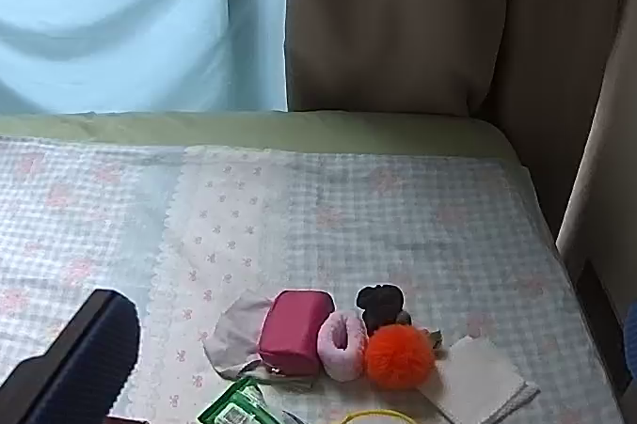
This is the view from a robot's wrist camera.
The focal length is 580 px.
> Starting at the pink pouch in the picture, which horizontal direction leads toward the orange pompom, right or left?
right
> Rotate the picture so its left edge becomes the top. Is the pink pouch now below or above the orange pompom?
above
